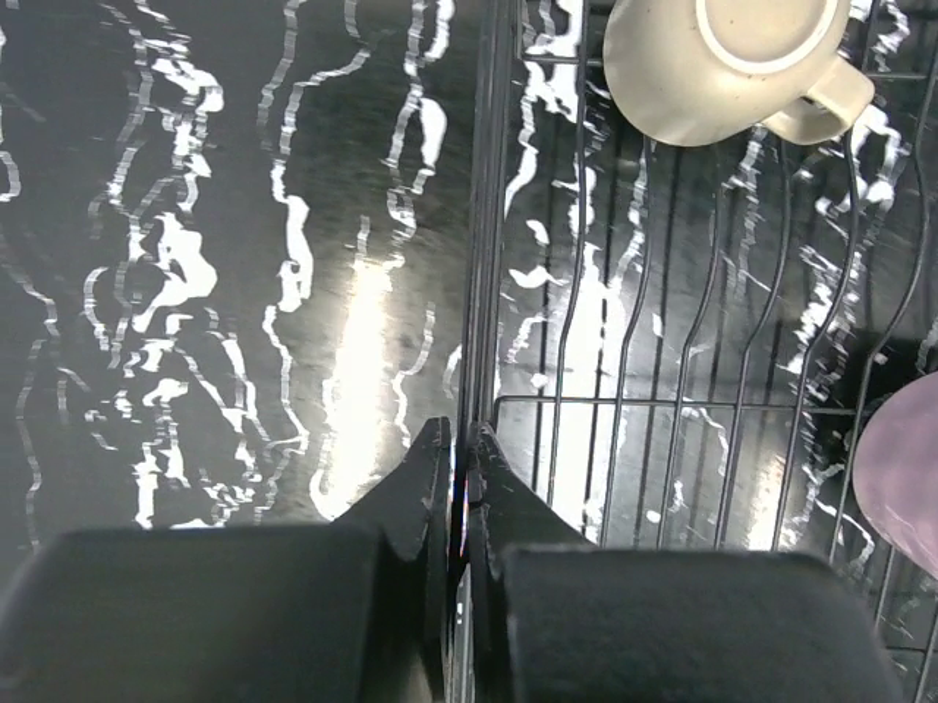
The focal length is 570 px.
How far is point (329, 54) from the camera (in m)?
0.24
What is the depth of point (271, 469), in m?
0.29
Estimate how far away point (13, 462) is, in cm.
29.3
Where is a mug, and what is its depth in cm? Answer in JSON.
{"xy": [698, 69], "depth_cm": 16.6}
